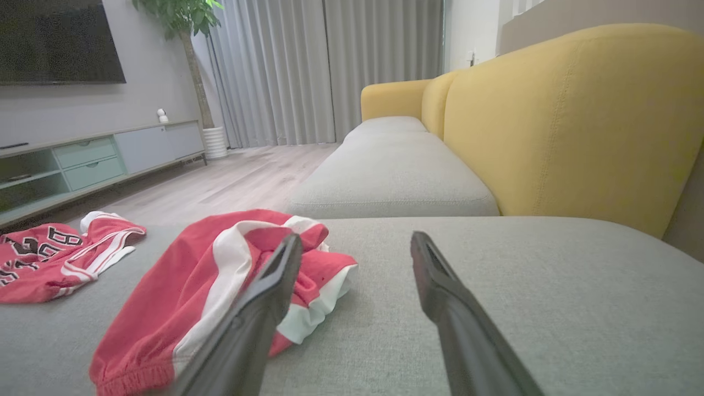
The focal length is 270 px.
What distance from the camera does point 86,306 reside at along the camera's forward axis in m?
0.311

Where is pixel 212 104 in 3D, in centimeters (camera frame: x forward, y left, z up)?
(363.9, 190.3, 156.9)

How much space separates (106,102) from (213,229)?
3024mm

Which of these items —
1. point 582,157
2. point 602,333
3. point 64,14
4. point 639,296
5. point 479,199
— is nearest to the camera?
point 602,333

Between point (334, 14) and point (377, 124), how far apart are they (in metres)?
2.133

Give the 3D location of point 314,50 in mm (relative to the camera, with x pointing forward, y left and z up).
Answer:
(3451, 490, 2178)

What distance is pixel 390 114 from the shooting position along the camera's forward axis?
2.814 m

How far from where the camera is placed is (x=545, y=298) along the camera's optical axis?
26.7 centimetres

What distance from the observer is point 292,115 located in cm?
382.8

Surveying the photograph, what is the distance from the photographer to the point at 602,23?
732mm

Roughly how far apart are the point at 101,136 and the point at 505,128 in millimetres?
2560

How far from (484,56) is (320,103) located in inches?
94.25

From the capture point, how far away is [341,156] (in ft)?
3.470

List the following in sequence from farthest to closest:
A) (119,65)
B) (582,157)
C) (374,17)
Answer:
(374,17), (119,65), (582,157)

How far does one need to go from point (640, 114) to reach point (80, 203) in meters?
3.138

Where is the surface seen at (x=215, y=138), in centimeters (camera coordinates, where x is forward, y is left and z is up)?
(330.2, 168.0, 99.4)

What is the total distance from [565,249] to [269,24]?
13.636 ft

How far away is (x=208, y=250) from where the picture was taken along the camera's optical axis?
23.3 cm

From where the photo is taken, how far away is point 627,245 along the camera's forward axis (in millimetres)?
355

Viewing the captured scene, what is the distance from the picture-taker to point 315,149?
11.249 ft

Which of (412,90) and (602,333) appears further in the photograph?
(412,90)

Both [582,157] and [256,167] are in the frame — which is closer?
[582,157]
